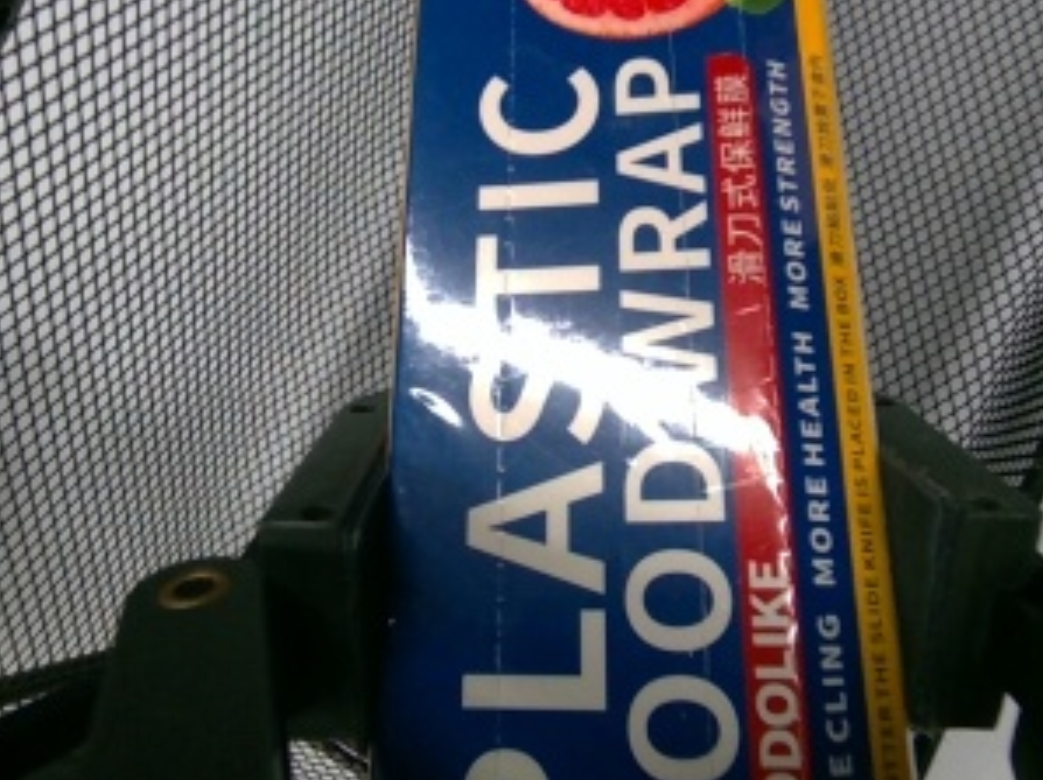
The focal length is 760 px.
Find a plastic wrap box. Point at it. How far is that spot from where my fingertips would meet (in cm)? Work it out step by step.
Where the fingertips would meet: pixel (611, 428), depth ≈ 11.2 cm
Plastic wrap box: pixel (635, 400), depth ≈ 8.2 cm
Ahead = object depth − fingertip depth = 8.2 − 11.2 = -3.0 cm
Right of the fingertips ≈ 0.0 cm
Down from the fingertips ≈ -0.5 cm
Total distance = √(ahead² + right² + down²) = √((-3.0)² + 0.0² + (-0.5)²) = 3.0 cm
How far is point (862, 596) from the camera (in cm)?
7.7
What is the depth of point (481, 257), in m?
0.09
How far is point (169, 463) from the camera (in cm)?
23.8
